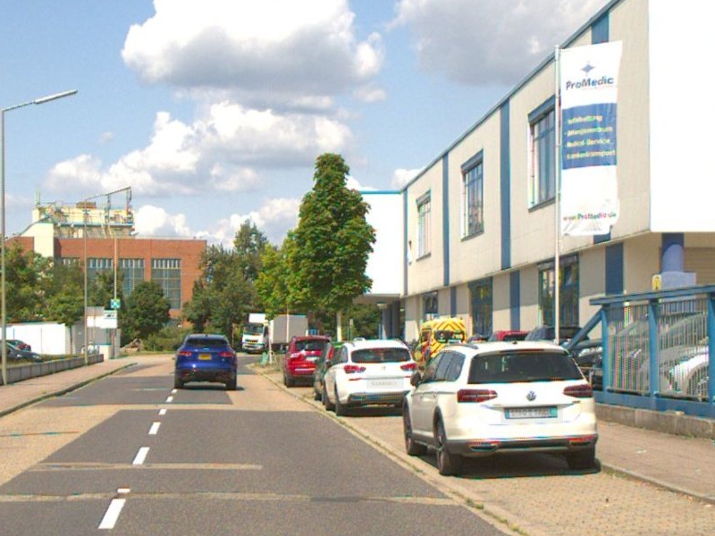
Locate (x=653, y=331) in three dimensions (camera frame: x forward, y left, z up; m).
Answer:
(22.66, -4.54, -0.95)

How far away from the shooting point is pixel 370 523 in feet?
39.6

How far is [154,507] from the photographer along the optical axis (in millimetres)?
12691

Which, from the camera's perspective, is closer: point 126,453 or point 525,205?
point 126,453

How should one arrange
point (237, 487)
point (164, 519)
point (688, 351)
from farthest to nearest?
point (688, 351)
point (237, 487)
point (164, 519)

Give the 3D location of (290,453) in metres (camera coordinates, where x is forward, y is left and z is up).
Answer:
(19.19, 0.88, -2.36)

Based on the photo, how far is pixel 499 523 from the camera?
1251 centimetres

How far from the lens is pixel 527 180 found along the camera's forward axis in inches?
2146

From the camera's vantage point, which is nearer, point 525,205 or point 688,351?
point 688,351

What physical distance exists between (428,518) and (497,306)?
165 ft

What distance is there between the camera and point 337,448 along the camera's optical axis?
2018cm

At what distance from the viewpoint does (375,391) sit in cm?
2910

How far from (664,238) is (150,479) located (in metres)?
26.3

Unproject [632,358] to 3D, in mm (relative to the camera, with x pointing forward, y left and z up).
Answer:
(23928, -4454, -1412)

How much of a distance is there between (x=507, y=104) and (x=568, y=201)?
2788 centimetres

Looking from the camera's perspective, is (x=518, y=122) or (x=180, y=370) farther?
(x=518, y=122)

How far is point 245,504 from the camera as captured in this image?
12953 mm

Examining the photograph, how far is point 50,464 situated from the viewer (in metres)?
17.4

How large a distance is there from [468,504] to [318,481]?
78.1 inches

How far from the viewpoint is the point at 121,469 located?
53.9 ft

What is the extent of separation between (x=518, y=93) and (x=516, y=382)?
134 feet

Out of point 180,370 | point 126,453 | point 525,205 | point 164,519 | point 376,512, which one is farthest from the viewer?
point 525,205

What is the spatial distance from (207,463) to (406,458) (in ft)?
10.1
